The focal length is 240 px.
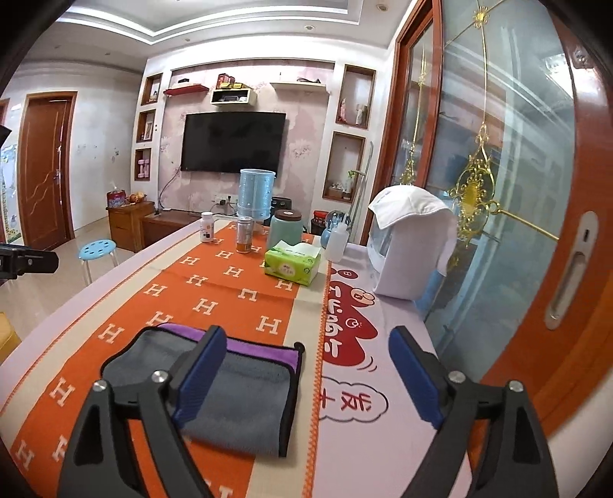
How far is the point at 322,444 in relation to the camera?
0.814 ft

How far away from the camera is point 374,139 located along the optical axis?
5.932 feet

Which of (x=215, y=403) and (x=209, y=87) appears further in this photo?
(x=209, y=87)

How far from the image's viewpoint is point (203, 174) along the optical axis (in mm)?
2194

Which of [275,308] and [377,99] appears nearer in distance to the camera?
[275,308]

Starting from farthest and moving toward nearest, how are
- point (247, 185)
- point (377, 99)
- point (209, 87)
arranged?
point (209, 87) > point (377, 99) > point (247, 185)

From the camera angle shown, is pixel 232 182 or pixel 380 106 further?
pixel 232 182

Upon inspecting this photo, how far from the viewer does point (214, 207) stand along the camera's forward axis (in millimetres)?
2285

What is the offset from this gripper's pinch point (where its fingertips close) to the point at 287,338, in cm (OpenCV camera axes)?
(-4.0, 10.9, 31.0)

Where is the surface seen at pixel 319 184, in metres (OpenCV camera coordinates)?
(0.108, -0.714, 2.048)

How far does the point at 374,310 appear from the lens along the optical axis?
56.9 cm

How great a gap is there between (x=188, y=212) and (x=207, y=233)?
1.918m

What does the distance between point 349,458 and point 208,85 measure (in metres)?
2.833

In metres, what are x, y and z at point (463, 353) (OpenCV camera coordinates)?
(0.377, 0.217, 0.446)

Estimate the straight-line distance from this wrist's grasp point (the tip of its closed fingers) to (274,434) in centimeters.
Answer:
20.5

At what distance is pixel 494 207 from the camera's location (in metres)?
0.365

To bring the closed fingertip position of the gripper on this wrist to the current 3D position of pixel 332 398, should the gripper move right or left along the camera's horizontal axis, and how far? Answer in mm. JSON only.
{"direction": "right", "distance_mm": 39}

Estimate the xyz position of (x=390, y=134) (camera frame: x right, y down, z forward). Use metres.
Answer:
(0.562, -0.873, 1.341)

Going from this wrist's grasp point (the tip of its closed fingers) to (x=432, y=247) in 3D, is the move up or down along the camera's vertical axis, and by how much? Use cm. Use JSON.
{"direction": "up", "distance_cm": 7.7}

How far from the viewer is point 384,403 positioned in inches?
12.68

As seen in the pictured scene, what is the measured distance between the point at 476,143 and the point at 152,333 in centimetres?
83.1

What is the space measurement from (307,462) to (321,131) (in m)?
2.258

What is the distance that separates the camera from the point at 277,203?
2.138 meters

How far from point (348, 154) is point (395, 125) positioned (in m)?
0.731

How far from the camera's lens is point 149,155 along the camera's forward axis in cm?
206.9

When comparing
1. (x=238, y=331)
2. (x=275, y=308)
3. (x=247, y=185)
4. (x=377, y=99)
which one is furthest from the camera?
(x=377, y=99)

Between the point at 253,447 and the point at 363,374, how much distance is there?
236 mm
